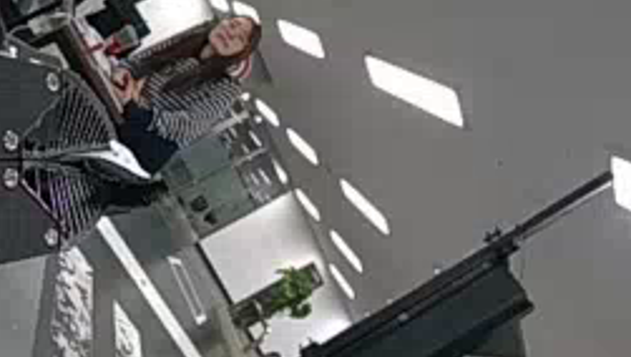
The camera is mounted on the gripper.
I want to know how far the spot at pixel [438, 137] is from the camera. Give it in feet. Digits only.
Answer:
13.6
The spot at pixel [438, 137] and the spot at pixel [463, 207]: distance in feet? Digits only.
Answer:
2.0
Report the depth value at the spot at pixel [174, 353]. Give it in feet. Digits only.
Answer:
16.5
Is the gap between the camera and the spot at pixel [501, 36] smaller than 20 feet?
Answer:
yes
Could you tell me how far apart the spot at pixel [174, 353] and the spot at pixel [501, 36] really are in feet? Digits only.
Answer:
12.9
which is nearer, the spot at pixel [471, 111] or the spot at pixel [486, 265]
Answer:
spot at pixel [486, 265]
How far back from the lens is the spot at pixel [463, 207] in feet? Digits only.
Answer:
14.1
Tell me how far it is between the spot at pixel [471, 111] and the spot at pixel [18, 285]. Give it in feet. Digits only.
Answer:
9.2
